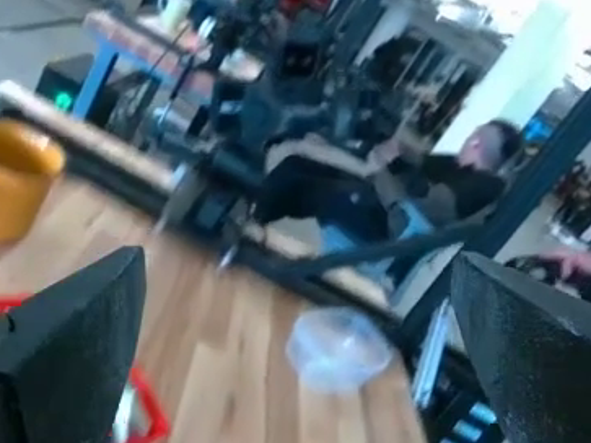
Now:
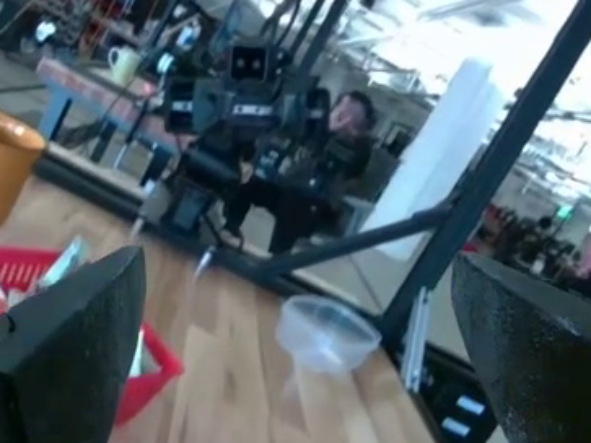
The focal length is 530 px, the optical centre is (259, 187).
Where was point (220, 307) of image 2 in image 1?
[234, 317]
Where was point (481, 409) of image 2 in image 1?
[497, 411]
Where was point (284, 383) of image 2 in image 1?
[285, 406]
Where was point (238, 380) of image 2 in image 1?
[238, 406]
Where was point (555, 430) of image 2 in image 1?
on the gripper
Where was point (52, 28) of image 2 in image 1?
out of view
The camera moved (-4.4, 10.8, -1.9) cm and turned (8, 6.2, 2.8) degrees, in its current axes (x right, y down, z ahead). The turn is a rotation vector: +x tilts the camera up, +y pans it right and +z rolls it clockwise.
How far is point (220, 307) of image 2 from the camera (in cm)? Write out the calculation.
In image 1: (234, 317)
Lens distortion: small
Without the rotation = (234, 317) rotated by (-8, -6.2, -2.8) degrees = (182, 403)
Disparity in y = 403 − 307 = 96 px
Pixels from centre = 403 − 187 = 216 px
Depth = (focal length × move down − pixels from centre × move ahead) / disparity = (530 × 10.8 − 216 × (-1.9)) / 96 = (5724 − (-410.4)) / 96 = 6134.4 / 96 = 63.9 cm
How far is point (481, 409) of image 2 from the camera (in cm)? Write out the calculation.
In image 1: (497, 411)
Lens distortion: small
Without the rotation = (497, 411) rotated by (-8, -6.2, -2.8) degrees = (457, 481)
Disparity in y = 481 − 409 = 72 px
Pixels from centre = 481 − 187 = 294 px
Depth = (focal length × move down − pixels from centre × move ahead) / disparity = (530 × 10.8 − 294 × (-1.9)) / 72 = (5724 − (-558.6)) / 72 = 6282.6 / 72 = 87.3 cm
